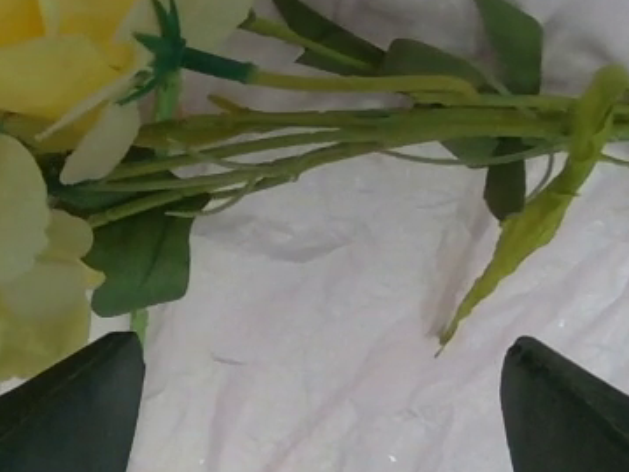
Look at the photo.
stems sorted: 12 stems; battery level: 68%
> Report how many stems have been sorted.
12 stems have been sorted.
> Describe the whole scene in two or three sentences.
Artificial-looking flowers with yellow and cream petals lie at the left, their green stems running across the upper part of the view to the right. A few dark green leaves and a twisted yellow-green leaf hang off the stems. Two dark gripper fingers show at the bottom corners, over a pale, wrinkled surface.
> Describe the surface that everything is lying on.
It is a pale, whitish surface with wrinkles and a slight pinkish tint.
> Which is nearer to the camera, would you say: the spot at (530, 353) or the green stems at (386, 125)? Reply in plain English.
the spot at (530, 353)
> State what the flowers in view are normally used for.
They are normally used for decoration, such as in a vase or a bouquet.
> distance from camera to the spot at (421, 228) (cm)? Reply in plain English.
The spot at (421, 228) sits about 21.6 centimetres away.
